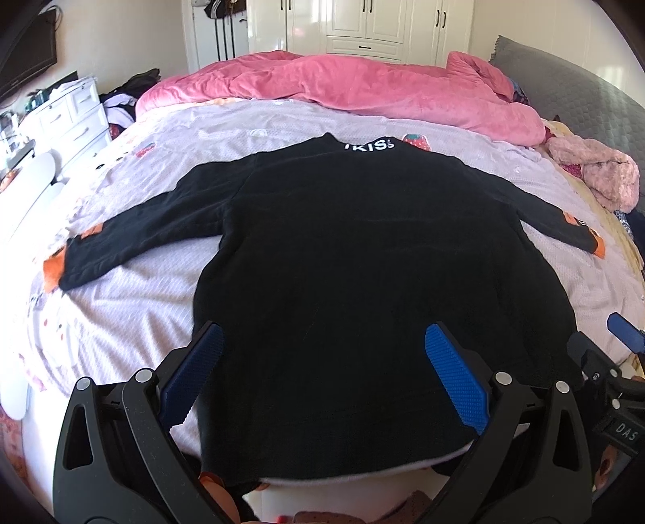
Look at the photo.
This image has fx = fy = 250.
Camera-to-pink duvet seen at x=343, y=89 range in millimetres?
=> 522
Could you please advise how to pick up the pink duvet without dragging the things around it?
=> Gather it gently and lift upward
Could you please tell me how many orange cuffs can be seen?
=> Two
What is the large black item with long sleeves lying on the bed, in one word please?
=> Shirt
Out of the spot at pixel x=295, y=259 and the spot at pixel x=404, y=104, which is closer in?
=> spot at pixel x=295, y=259
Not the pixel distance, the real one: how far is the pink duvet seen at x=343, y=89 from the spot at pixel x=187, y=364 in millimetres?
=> 651
